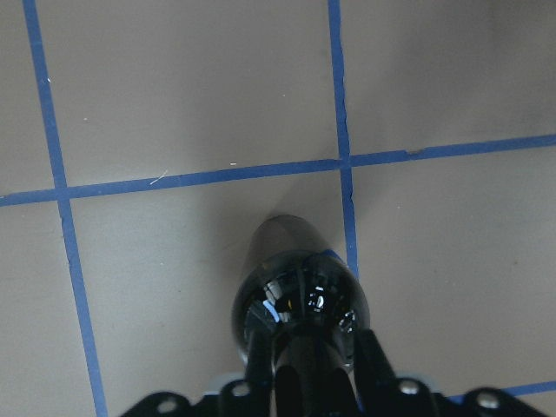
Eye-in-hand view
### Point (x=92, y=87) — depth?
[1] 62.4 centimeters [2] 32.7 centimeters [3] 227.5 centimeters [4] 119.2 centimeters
2

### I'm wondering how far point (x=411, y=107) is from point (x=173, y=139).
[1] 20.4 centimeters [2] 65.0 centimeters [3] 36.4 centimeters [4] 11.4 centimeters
1

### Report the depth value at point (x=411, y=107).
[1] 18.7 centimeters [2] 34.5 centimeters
2

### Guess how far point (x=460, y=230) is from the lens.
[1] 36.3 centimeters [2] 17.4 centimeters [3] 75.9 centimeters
1

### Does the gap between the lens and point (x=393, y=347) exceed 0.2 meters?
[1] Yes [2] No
1

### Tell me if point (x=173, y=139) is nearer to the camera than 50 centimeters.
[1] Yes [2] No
1

